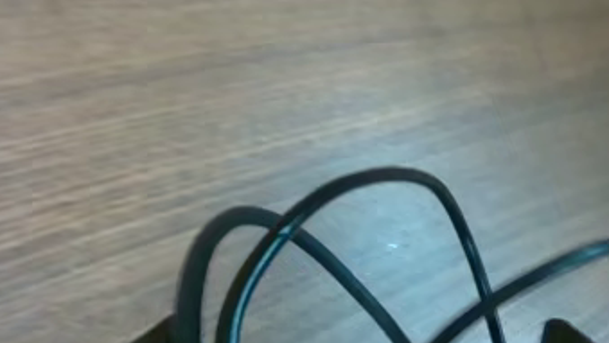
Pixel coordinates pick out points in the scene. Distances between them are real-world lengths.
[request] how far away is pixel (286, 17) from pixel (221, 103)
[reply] 6 cm
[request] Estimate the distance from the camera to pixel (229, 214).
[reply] 27 cm
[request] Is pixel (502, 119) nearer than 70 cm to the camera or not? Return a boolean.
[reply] True
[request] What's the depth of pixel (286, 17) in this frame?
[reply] 31 cm
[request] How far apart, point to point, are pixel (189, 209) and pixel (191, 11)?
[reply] 9 cm
